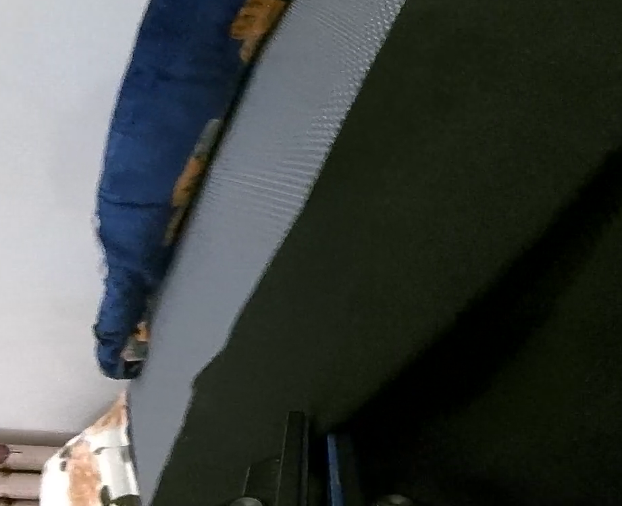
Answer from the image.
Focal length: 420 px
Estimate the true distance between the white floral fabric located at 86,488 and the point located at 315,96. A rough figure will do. approx 31 in
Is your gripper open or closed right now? My gripper looks closed or nearly so, as the parts at the bottom edge sit close together.
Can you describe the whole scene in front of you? My view is tilted, with a large dark surface filling the right side and a textured grey strip running diagonally beside it. Along the strip's edge lies a plush-looking blue fabric item with orange patches, and a white patterned fabric shows at the lower left. Behind them is a plain pale surface, and dark parts that look like my gripper show at the bottom edge.
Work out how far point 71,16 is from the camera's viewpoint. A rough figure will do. About 13 in.
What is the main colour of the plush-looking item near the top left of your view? It is mainly dark blue.
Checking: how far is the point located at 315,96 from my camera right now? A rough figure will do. About 10 in from the camera.
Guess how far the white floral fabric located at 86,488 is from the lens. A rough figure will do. The camera is 25 in from the white floral fabric located at 86,488.
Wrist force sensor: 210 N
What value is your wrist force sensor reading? My wrist force sensor reads 210 N.
